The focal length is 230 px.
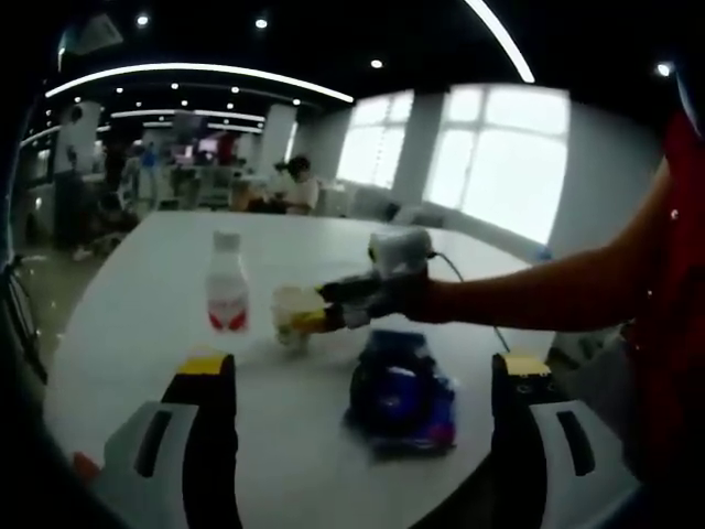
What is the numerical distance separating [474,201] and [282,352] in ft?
8.861

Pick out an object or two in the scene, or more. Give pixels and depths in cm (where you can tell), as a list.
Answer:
- cup [293,313]: 28.5 cm
- white table [144,276]
- bottle [226,289]: 21.6 cm
- blue snack bag [399,391]: 25.4 cm

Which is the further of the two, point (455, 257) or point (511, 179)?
point (511, 179)

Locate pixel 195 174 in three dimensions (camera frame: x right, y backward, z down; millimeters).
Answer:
(-2163, -2332, -1094)

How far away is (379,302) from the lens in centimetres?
28.4

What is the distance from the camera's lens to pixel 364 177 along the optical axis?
3.997 metres

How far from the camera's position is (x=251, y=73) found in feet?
8.828

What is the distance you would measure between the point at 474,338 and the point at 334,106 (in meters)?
5.771

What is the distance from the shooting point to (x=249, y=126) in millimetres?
4853

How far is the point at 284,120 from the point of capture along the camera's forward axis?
4812 millimetres

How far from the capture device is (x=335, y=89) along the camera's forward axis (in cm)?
370.0

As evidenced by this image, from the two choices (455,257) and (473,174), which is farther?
(473,174)

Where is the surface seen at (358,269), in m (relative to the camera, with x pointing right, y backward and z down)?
(-0.010, -0.672, 0.030)

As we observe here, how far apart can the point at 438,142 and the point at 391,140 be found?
0.959 meters

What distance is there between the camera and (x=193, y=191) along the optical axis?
2409mm

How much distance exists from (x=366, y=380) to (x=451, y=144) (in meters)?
3.105

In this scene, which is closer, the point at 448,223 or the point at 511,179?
the point at 511,179

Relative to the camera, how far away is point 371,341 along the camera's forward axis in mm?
350
